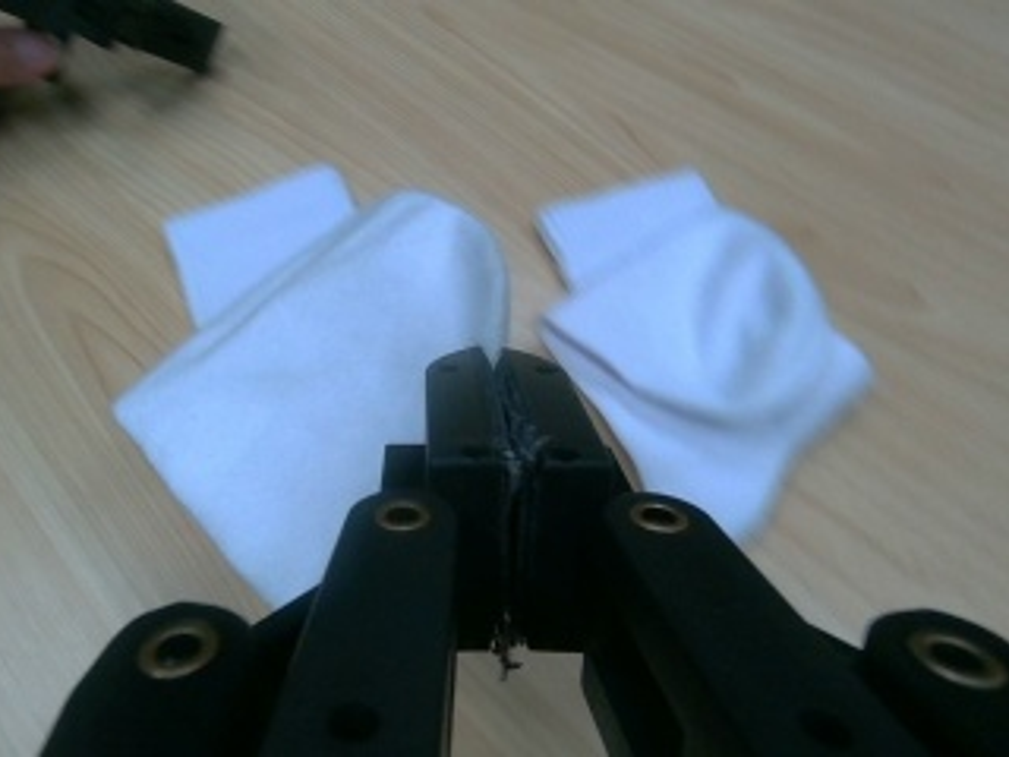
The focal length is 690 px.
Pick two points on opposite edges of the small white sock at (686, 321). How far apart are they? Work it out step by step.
Actual size ≈ 12.1 cm
Edge pixels: (599, 197), (787, 466)
Size in pixels = √((787 - 599)² + (466 - 197)²) = 328 px
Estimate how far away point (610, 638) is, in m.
0.074
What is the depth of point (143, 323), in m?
0.245
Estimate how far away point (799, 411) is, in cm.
21.5
